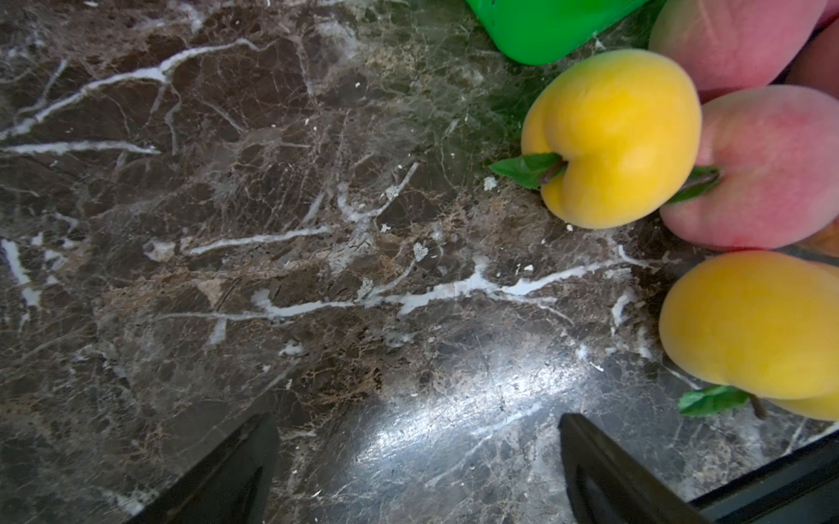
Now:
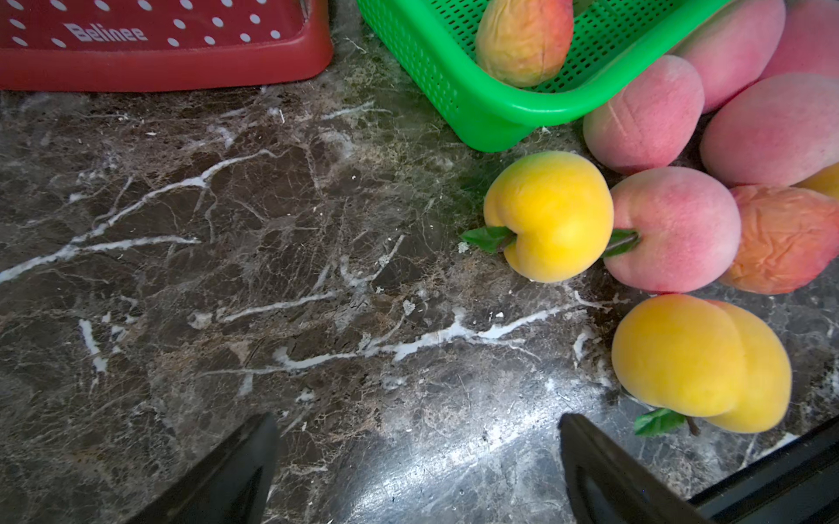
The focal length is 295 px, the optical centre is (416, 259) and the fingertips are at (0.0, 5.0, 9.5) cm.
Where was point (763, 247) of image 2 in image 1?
out of view
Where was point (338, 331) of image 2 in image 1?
[333, 274]
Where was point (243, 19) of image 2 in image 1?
out of view
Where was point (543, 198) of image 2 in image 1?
[618, 105]
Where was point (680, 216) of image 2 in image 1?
[792, 145]
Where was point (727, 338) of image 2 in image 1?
[834, 305]
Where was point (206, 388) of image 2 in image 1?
[168, 334]
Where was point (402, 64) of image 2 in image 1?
out of view
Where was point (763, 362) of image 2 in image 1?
out of view
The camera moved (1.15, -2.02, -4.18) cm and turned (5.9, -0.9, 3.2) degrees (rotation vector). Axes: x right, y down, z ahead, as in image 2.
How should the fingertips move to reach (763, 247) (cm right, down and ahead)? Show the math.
Same point in image 1: out of view, so can't triangulate
Estimated depth ≈ 19.8 cm
Right of the camera = (x - centre x) · depth / focal length = (763 - 416) · 19.8 / 295 = 23.3 cm
Down from the camera = (y - centre y) · depth / focal length = (247 - 259) · 19.8 / 295 = -0.8 cm
From the fingertips = (right, down, depth) - fingertips = (23.3, -0.8, 19.8) - (0.0, 5.0, 9.5) = (23.3, -5.8, 10.3) cm
Is that point where the fingertips would close? no
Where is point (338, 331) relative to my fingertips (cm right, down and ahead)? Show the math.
Same point in image 1: (333, 274)
Lens distortion: small, but non-square pixels can throw off triangulation
Estimated depth ≈ 21.9 cm
Right of the camera ≈ -5.8 cm
Down from the camera ≈ 5.0 cm
From the fingertips = (right, down, depth) - fingertips = (-5.8, 5.0, 21.9) - (0.0, 5.0, 9.5) = (-5.8, 0.0, 12.4) cm
Is that point where the fingertips would close? no
